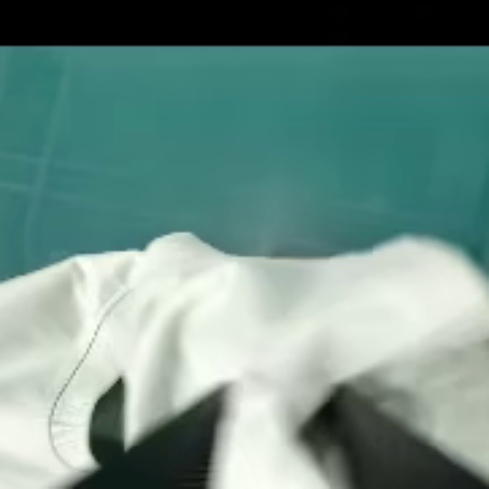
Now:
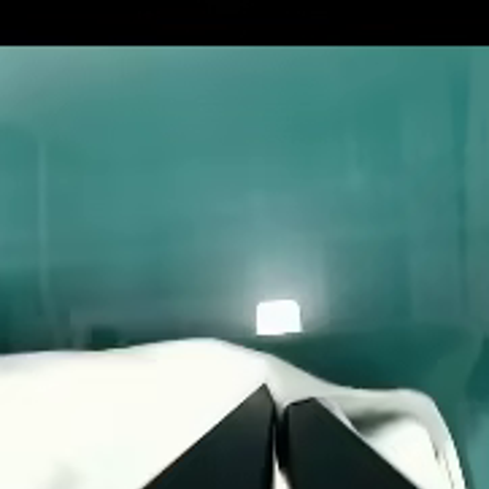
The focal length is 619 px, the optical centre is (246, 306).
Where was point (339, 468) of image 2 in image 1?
on the gripper
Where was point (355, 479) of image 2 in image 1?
on the gripper
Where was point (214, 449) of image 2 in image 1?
on the gripper
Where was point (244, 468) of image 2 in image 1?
on the gripper
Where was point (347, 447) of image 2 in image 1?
on the gripper
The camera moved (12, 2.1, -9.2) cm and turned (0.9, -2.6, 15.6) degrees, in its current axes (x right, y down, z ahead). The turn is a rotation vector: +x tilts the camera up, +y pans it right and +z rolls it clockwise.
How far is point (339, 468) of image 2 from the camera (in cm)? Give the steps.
In image 1: it moves with the camera, so can't triangulate
Estimated depth ≈ 11.8 cm
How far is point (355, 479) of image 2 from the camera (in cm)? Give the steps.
In image 1: it moves with the camera, so can't triangulate
Estimated depth ≈ 11.3 cm
